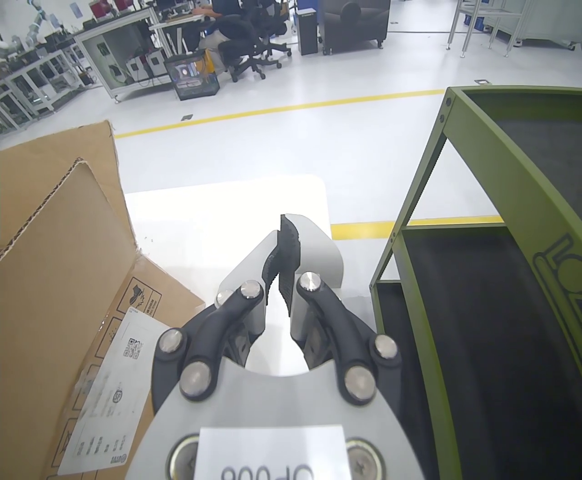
Query: How far away from the viewer does pixel (130, 236) sit? A rough figure will do.
Result: 210 mm.
Query: Let me know the depth of pixel (186, 317). A rough figure will do.
Result: 290 mm.
Query: Depth to pixel (217, 214), please. A rough figure will do.
Result: 456 mm.
Query: What depth would a depth sensor at the camera report for pixel (479, 419)? A rough figure will do.
Result: 333 mm.
Query: What's the 3D distance pixel (348, 302) to pixel (244, 22)? A rough figure will do.
Result: 3037 mm.
